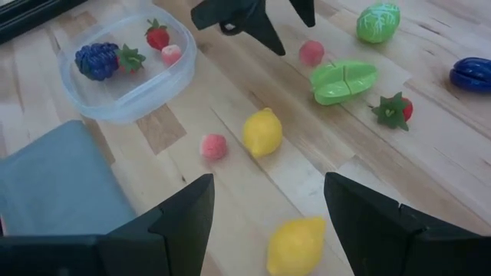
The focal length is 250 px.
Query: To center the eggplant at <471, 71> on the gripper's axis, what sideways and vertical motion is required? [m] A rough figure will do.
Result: The alignment correction needed for the eggplant at <471, 71> in the tool frame is 0.23 meters to the right and 0.03 meters up.
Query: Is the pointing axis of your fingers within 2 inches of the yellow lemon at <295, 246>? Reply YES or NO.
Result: NO
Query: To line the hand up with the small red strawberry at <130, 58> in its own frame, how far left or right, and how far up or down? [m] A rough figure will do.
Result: The alignment correction needed for the small red strawberry at <130, 58> in the tool frame is 0.17 meters to the left and 0.04 meters up.
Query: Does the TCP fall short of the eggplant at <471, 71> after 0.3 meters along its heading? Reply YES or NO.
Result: NO
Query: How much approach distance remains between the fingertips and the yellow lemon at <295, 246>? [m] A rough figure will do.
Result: The gripper's remaining advance to be level with the yellow lemon at <295, 246> is 0.06 meters.
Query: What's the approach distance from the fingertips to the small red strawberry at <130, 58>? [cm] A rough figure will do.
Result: In the pointing direction, the distance still to close between the jaws and the small red strawberry at <130, 58> is 26 centimeters.
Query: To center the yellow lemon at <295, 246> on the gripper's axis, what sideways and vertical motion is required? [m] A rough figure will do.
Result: The sideways and vertical offset from the gripper's axis to the yellow lemon at <295, 246> is 0.03 meters to the right and 0.10 meters down.
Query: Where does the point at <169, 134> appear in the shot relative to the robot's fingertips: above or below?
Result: In the shot, the point at <169, 134> is above the robot's fingertips.
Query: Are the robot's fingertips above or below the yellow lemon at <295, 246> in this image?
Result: In the image, the robot's fingertips are above the yellow lemon at <295, 246>.
